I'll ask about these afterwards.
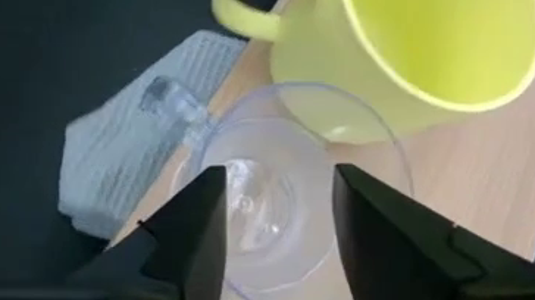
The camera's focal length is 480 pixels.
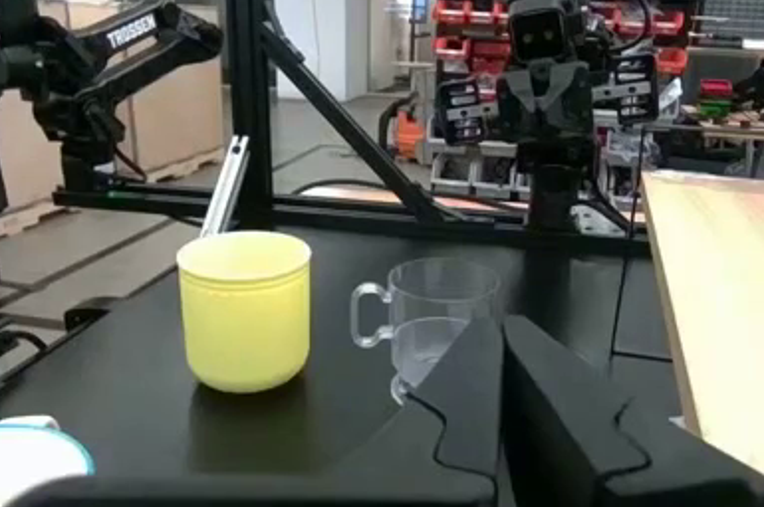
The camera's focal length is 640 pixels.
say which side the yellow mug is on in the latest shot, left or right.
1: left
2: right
1: left

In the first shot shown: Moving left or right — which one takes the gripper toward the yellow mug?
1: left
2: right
2: right

